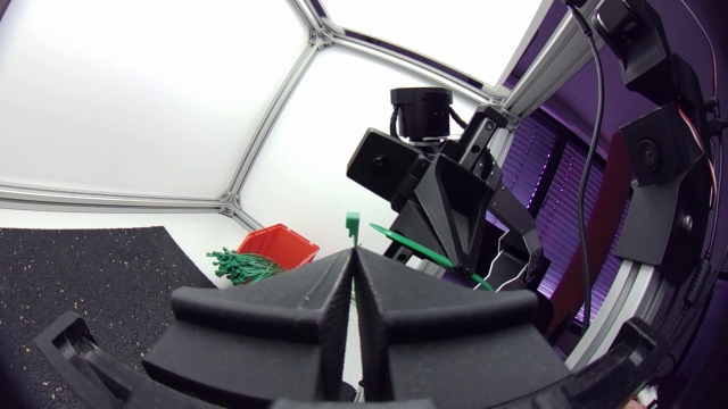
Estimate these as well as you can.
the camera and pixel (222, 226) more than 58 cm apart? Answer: Yes.
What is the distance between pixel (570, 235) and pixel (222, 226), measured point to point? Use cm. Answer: 295.7 cm.
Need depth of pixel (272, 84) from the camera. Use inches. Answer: 33.1 in.
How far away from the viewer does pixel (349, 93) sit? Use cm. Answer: 84.7 cm.
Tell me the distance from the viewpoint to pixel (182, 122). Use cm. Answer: 58.4 cm.
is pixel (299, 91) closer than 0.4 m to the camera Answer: No.
